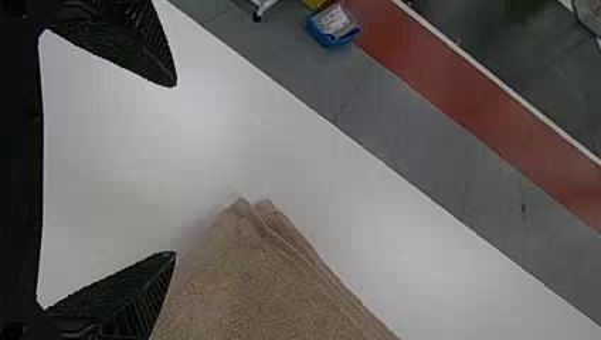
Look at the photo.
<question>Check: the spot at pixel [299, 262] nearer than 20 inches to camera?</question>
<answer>Yes</answer>
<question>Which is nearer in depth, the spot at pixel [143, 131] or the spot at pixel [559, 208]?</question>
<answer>Looking at the spot at pixel [143, 131] and the spot at pixel [559, 208], what sits nearer the lens is the spot at pixel [143, 131].</answer>
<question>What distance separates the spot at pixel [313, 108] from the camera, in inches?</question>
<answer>The spot at pixel [313, 108] sits 60.0 inches from the camera.</answer>
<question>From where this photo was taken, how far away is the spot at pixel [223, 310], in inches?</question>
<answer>By my estimate, the spot at pixel [223, 310] is 9.0 inches from the camera.</answer>
